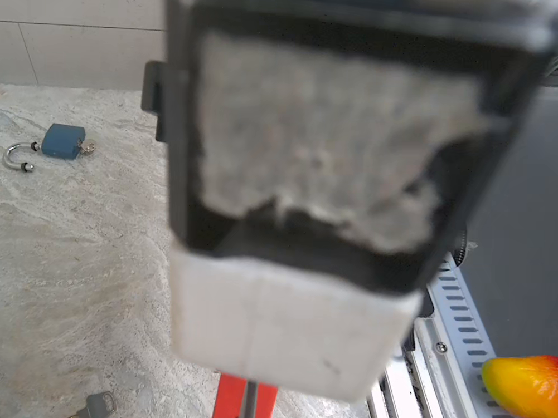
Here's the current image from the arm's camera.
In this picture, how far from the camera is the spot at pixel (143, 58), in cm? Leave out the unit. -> 59.0
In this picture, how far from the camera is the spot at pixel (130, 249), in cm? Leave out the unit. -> 37.4
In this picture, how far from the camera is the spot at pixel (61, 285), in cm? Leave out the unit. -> 33.1
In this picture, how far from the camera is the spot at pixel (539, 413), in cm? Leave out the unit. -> 31.2
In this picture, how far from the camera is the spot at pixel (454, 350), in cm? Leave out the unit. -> 36.7
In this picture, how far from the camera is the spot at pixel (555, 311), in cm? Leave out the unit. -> 41.9
